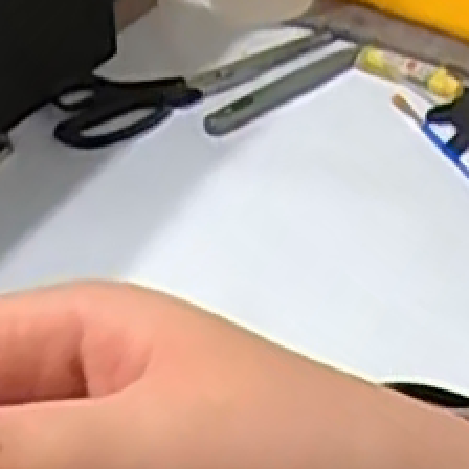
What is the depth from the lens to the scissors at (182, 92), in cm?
81.6
